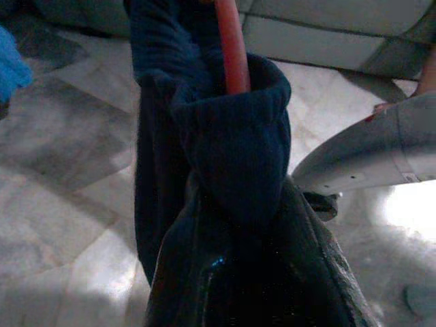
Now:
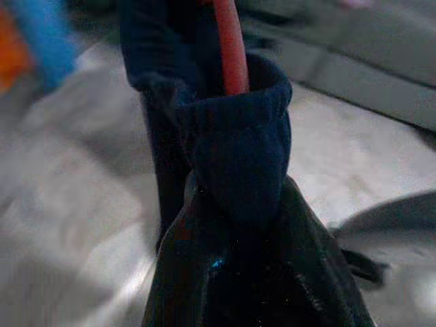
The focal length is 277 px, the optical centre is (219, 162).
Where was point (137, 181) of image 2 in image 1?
[99, 188]
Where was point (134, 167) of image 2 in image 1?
[92, 176]
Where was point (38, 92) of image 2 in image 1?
out of view
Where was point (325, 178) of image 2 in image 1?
hidden
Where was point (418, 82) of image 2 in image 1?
[333, 28]
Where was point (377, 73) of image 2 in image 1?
[297, 28]
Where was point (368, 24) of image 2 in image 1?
out of view
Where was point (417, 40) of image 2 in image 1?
out of view
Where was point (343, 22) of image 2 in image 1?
out of view
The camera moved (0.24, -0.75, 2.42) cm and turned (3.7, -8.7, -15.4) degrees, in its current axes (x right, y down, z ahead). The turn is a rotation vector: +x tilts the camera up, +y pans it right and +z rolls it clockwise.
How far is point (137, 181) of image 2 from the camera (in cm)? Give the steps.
In image 1: (99, 188)
Lens distortion: small
With the camera's turn undone = (99, 188) rotated by (-3.7, 8.7, 15.4) degrees = (141, 178)
Parallax in x = 141 − 137 = 4 px, too small to triangulate
Estimated depth ≈ 81.9 cm
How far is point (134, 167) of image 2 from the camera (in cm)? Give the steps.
In image 1: (92, 176)
Lens distortion: small
With the camera's turn undone = (92, 176) rotated by (-3.7, 8.7, 15.4) degrees = (138, 166)
Parallax in x = 138 − 134 = 4 px, too small to triangulate
Estimated depth ≈ 83.8 cm
